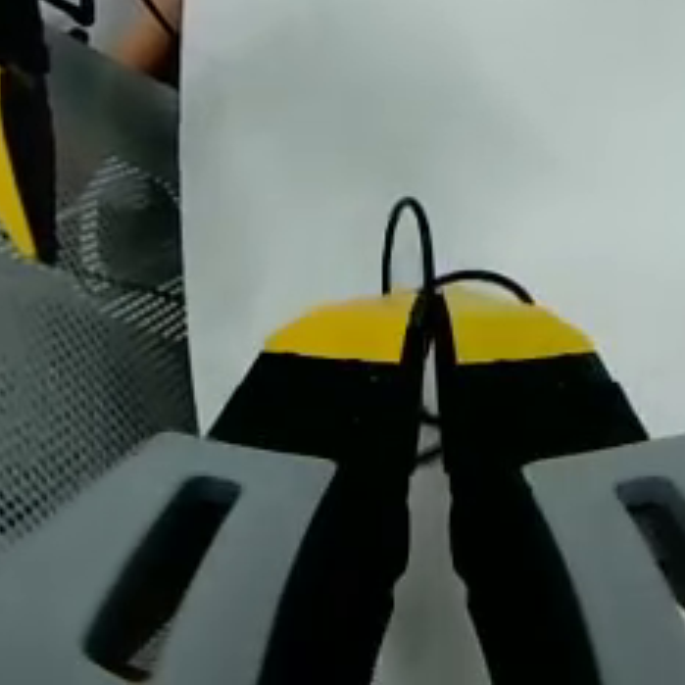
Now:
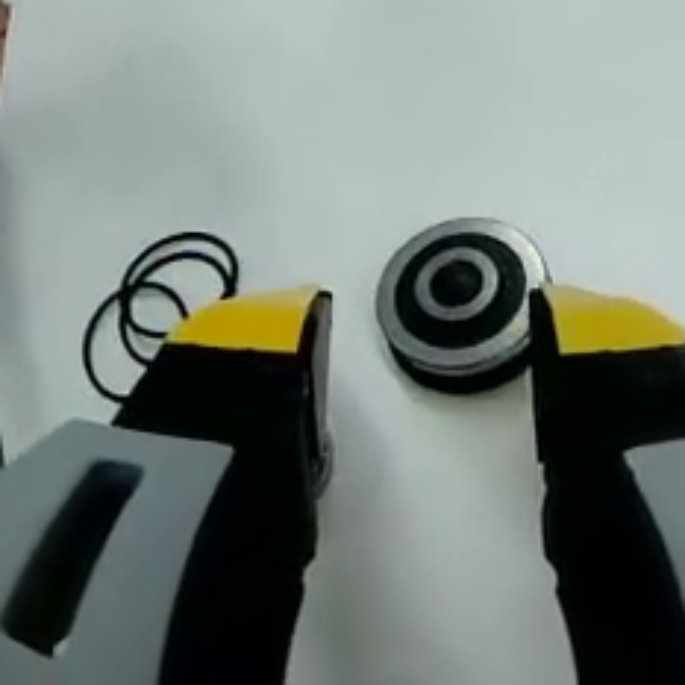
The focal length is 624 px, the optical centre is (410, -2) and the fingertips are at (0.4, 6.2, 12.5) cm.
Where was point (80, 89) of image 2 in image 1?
[267, 49]
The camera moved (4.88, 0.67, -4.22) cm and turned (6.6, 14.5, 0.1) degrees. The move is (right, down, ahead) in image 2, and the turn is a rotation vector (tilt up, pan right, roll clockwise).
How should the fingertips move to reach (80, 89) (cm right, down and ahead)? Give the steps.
Match in image 1: (267, 49)
Lens distortion: too large to triangulate
Depth ≈ 29.2 cm
Right of the camera ≈ -17.3 cm
Down from the camera ≈ 4.8 cm
From the fingertips = (right, down, depth) - fingertips = (-17.3, 4.8, 29.2) - (0.4, 6.2, 12.5) = (-17.7, -1.4, 16.7) cm
Between the fingers? no
